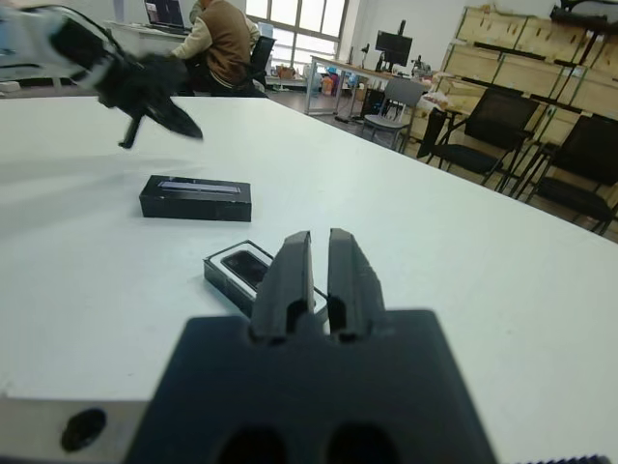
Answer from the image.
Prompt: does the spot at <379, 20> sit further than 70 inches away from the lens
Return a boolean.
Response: true

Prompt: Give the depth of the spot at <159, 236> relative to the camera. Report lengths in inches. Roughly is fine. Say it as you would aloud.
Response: eleven inches

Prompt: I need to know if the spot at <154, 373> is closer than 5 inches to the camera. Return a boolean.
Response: false

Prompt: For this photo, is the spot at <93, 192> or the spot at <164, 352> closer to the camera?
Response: the spot at <164, 352>

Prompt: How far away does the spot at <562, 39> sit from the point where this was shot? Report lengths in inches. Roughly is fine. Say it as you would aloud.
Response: eighty-two inches

